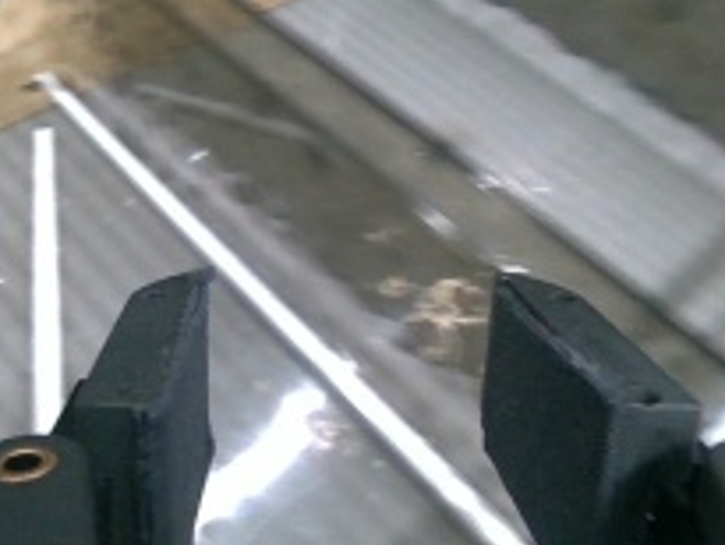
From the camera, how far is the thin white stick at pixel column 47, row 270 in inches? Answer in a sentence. From the lens, the thin white stick at pixel column 47, row 270 is about 9.6 inches away.
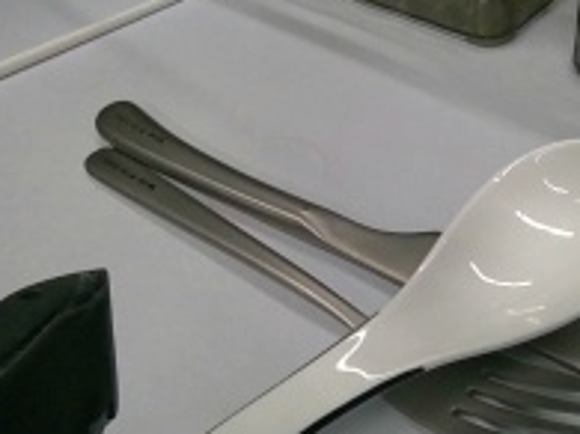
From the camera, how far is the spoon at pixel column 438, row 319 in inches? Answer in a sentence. From the lens, the spoon at pixel column 438, row 319 is about 5.5 inches away.
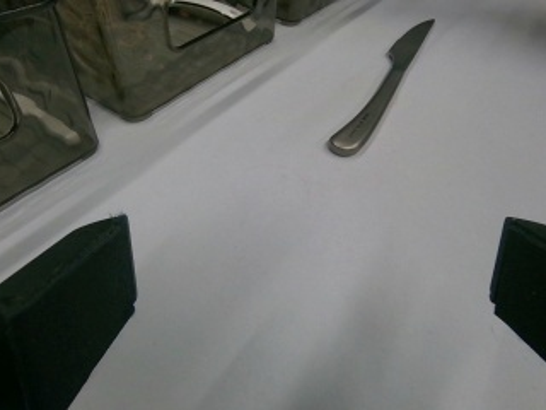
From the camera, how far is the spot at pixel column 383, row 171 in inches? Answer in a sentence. From the lens, the spot at pixel column 383, row 171 is about 8.4 inches away.
